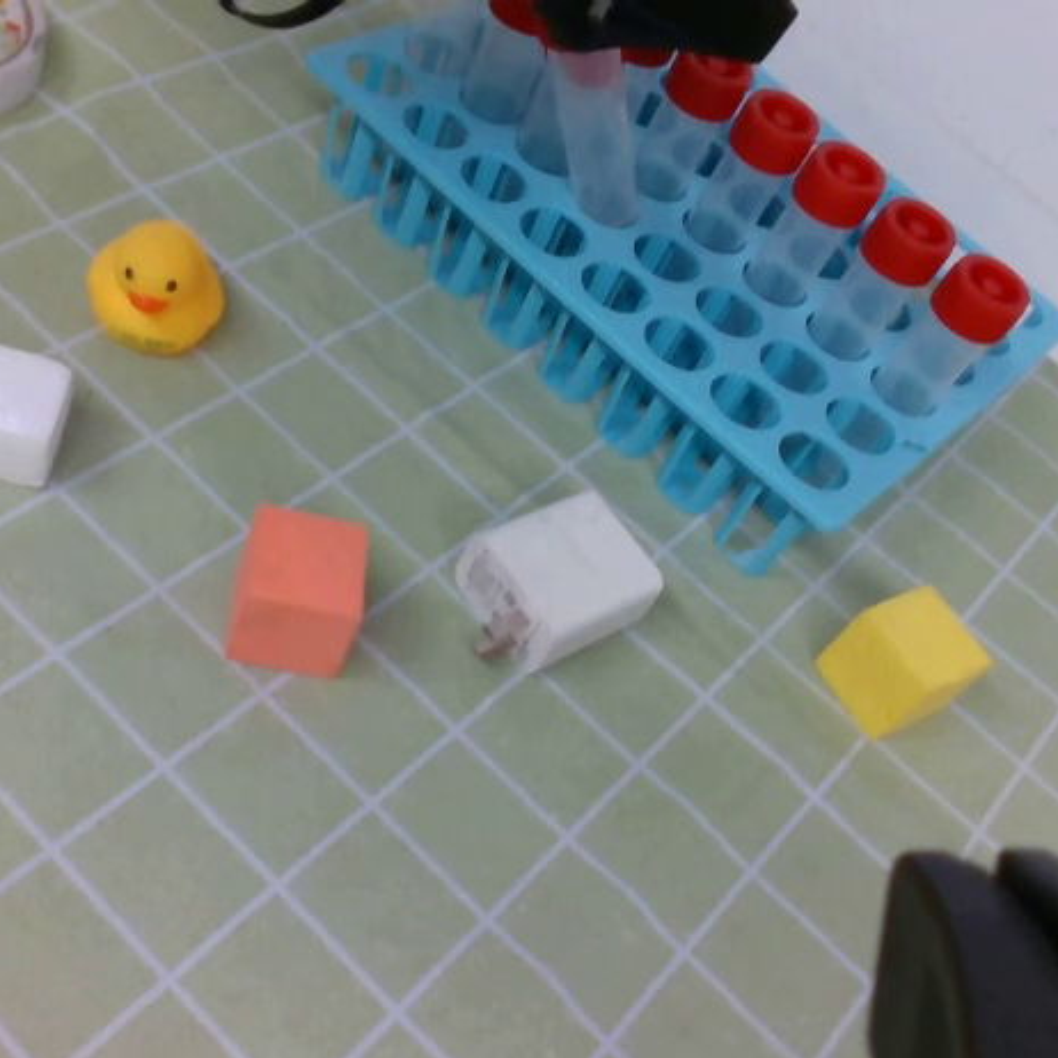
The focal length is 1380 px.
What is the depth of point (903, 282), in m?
0.519
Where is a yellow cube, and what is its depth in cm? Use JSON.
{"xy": [901, 660], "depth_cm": 49.0}
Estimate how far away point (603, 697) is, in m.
0.484
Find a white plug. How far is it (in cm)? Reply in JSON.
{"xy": [564, 580], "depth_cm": 46.9}
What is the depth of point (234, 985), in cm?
38.8
